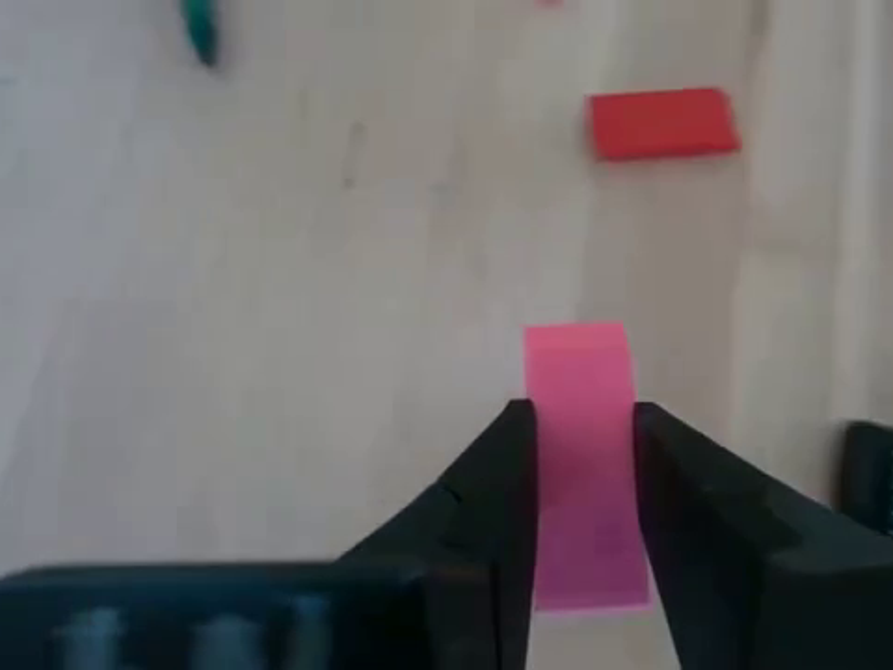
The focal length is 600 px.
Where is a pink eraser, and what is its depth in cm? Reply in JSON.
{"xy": [575, 380], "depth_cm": 10.6}
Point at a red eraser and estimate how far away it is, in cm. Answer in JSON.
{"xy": [665, 123], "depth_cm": 20.8}
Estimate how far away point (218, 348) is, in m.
0.174
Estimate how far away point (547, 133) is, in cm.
20.3
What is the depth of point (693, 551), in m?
0.079
